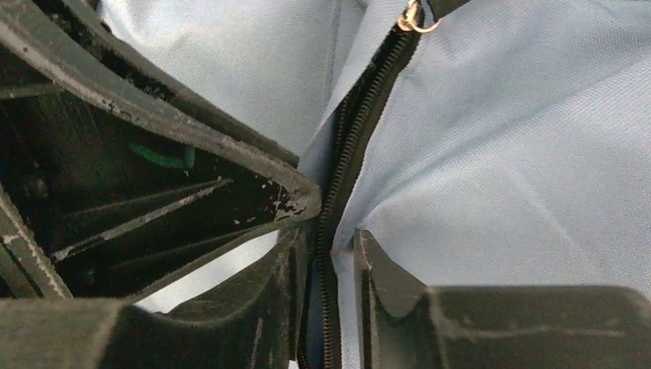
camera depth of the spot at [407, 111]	0.15 m
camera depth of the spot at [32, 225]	0.09 m
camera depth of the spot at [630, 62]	0.13 m
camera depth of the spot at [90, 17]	0.10 m
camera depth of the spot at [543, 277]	0.14 m
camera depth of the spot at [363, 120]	0.14 m
